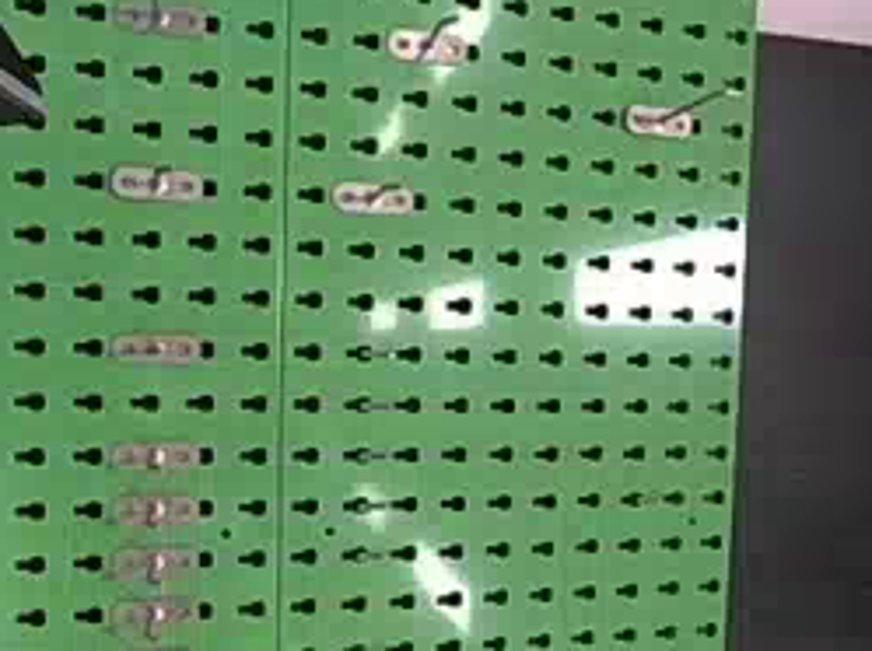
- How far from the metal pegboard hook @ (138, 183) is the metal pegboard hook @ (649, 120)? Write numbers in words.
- Fifty-two centimetres.
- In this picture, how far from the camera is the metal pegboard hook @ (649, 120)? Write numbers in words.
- Seventy-eight centimetres.
